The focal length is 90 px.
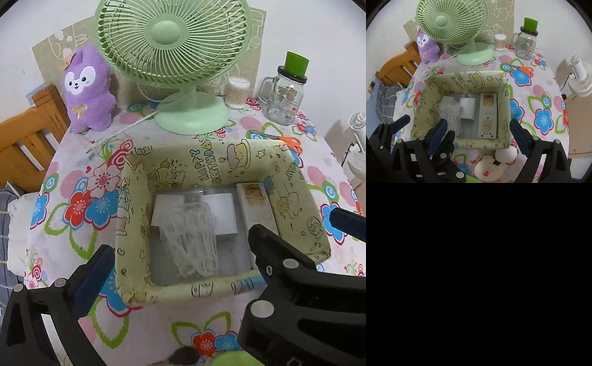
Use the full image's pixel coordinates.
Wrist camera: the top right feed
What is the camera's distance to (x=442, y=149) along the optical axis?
8.0cm

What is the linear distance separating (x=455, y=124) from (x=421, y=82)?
28.8cm

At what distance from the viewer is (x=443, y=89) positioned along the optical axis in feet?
0.798

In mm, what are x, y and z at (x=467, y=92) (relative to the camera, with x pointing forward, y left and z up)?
(246, 31, 11)

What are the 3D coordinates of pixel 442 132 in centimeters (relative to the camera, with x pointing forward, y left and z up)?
(9.3, 4.3, -4.4)

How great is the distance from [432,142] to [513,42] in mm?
417

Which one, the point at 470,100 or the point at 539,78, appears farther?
the point at 539,78

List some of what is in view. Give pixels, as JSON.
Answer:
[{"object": "white floor fan", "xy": [579, 79]}]

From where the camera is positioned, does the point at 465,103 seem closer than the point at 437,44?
Yes

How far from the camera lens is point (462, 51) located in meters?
0.350

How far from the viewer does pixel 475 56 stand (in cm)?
33.2

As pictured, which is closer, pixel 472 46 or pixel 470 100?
pixel 470 100

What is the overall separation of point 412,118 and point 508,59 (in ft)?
1.512

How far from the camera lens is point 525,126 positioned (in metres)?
0.205

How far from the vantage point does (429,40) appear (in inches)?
11.80

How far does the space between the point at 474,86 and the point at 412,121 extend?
0.273m

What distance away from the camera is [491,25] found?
0.309 m

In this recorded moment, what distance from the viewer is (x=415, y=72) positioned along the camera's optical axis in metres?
0.390
